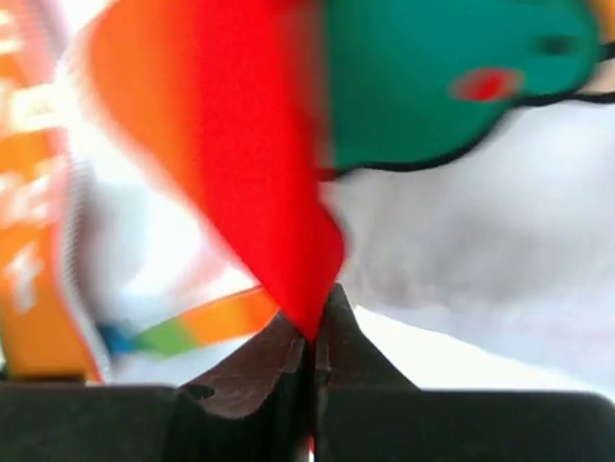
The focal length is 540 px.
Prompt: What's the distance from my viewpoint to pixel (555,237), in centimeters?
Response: 17.2 centimetres

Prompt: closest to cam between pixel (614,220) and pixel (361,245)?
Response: Pixel (614,220)

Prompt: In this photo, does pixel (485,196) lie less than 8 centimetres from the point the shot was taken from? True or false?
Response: False

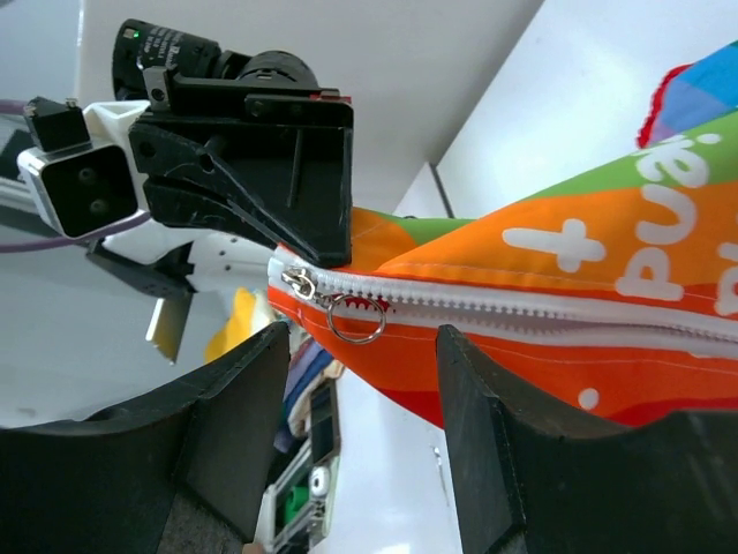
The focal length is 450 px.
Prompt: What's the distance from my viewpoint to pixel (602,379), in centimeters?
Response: 17.2 centimetres

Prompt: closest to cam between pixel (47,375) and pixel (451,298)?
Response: Pixel (451,298)

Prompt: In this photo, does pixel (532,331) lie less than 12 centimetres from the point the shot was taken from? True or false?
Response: False

